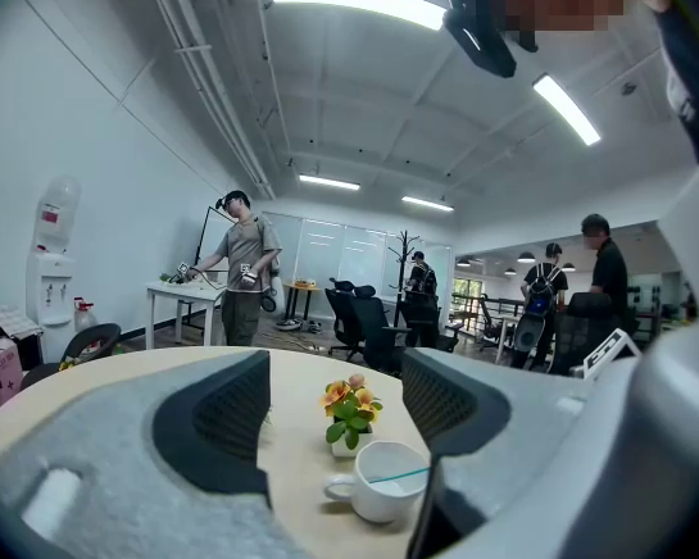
### Depth ordering question: pixel (177, 257) in front of pixel (450, 135) relative to the camera?
Yep

### I need to know: is pixel (236, 322) nearer the camera than pixel (453, 296) is?
Yep

### Has pixel (330, 321) got more than 26ft of space between it and the camera?
Nope

### Is distance camera to pixel (323, 308) smaller than 6ft?
Nope

